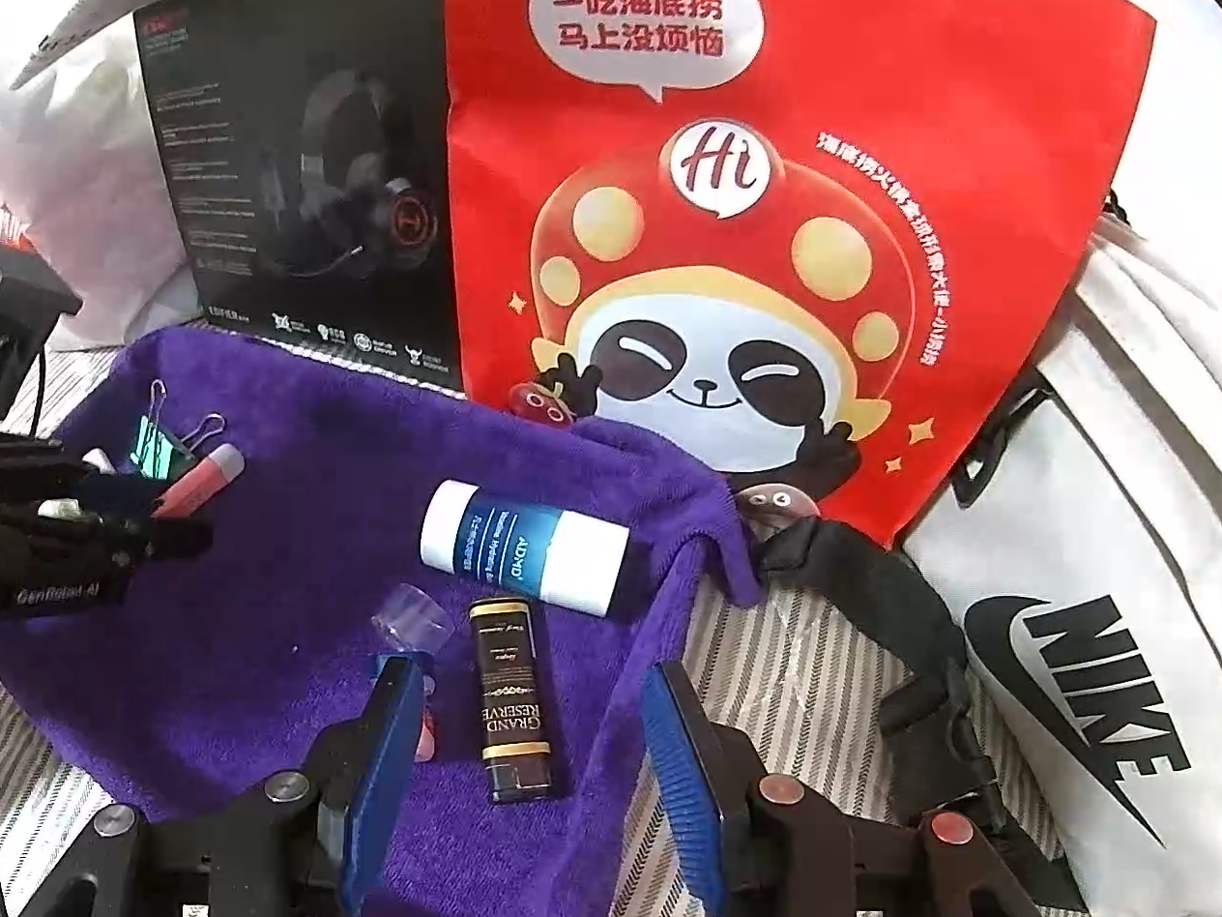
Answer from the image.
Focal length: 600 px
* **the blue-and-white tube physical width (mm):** 34
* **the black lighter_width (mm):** 21
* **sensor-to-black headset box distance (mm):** 243
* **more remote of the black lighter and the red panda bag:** black lighter
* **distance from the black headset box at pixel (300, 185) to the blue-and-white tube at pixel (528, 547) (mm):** 211
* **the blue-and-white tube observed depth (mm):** 214
